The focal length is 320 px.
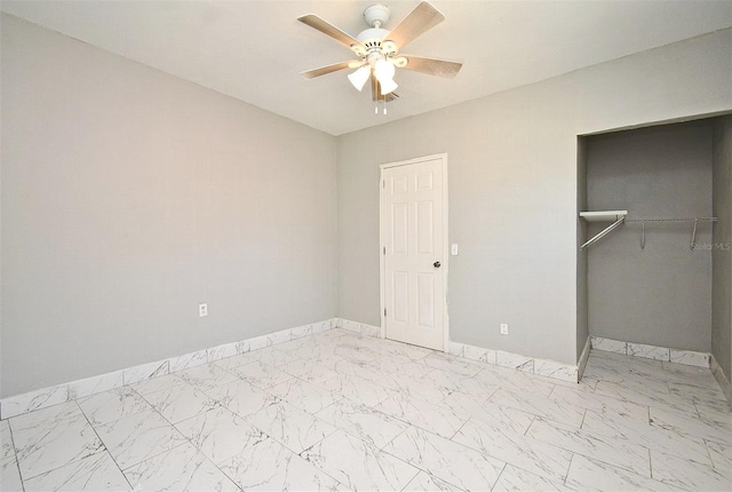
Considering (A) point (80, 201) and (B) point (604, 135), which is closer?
(A) point (80, 201)

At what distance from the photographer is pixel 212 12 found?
84.7 inches

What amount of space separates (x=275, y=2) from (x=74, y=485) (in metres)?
2.93

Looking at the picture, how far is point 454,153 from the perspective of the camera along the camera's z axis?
3.60m

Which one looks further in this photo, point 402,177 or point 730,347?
point 402,177

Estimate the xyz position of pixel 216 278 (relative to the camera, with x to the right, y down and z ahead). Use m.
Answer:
(-1.56, 0.34, 3.36)

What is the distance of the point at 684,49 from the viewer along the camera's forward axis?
8.02 feet

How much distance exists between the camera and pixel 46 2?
2088mm

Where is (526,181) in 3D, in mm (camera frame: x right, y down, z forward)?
(1573, -633, 3143)

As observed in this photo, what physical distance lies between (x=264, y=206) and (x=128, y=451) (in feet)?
8.38

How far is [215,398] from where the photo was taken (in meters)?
2.53

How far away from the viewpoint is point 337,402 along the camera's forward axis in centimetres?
249

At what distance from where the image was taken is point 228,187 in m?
3.45

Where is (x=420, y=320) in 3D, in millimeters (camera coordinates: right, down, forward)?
(653, 900, 3857)

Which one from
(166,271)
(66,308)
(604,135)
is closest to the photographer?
(66,308)

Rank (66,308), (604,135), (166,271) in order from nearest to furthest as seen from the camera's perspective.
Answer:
(66,308)
(166,271)
(604,135)

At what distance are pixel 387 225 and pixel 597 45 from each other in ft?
8.56

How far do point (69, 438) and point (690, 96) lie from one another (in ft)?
16.2

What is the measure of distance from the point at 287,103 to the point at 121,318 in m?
2.65

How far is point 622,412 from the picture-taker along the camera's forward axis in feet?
7.69

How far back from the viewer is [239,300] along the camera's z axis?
356 cm

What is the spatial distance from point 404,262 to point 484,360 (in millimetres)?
1412

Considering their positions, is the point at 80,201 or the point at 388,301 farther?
the point at 388,301
